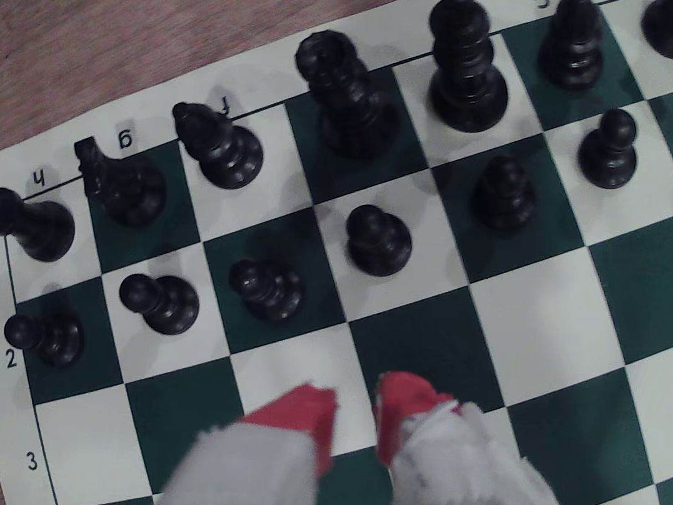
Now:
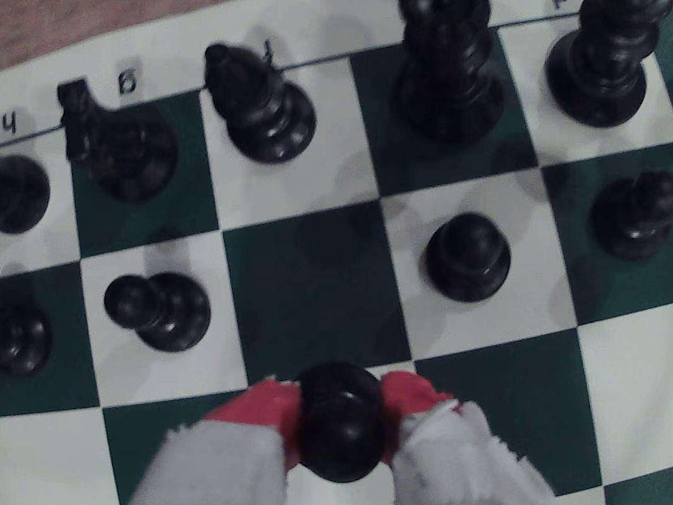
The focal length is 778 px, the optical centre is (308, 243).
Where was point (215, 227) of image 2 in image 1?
[197, 240]
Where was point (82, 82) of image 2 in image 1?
[91, 140]
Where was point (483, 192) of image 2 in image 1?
[388, 192]
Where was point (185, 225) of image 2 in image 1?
[176, 241]
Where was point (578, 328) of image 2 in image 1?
[470, 285]
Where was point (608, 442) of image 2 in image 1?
[505, 372]
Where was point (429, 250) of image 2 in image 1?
[350, 240]
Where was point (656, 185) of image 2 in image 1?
[500, 167]
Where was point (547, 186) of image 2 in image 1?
[436, 182]
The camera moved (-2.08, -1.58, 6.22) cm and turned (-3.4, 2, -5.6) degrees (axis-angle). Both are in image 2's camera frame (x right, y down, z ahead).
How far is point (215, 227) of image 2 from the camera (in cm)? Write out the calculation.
In image 1: (197, 240)
Lens distortion: small
With the camera's turn undone = (197, 240) rotated by (3.4, -2, 5.6) degrees = (172, 181)
Parallax in y = 181 − 227 = -46 px
Pixels from centre = 181 − 243 = -62 px
Depth = (focal length × move down − pixels from centre × move ahead) ÷ parallax = (778 × (-1.58) − (-62) × 6.22) ÷ (-46) = (-1229.24 − (-385.64)) ÷ (-46) = -843.6 ÷ (-46) = 18.3 cm
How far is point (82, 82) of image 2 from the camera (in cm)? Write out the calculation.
In image 1: (91, 140)
Lens distortion: too large to triangulate
Depth ≈ 15.3 cm
